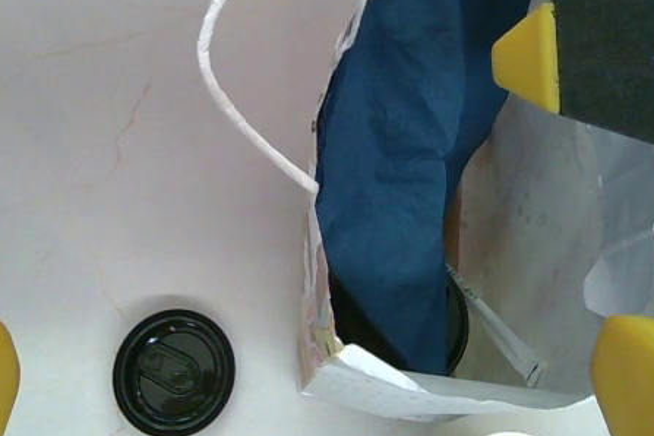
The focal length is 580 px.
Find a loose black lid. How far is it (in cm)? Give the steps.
Position in the image: (173, 372)
Opposite edges: (113, 373), (234, 373)
Size in the image = 234 - 113 = 121 px
Physical size ~ 9.0 cm
Depth = focal length * physical size / size in the image = 580 * 9.0 / 121 = 43.1 cm
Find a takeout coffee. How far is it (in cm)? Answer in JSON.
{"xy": [454, 325], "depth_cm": 34.7}
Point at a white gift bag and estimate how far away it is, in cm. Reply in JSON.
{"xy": [556, 208], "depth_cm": 31.1}
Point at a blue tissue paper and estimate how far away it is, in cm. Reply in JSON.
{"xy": [410, 149], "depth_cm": 30.3}
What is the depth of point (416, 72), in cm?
29.4
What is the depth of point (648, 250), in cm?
23.3
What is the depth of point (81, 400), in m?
0.437
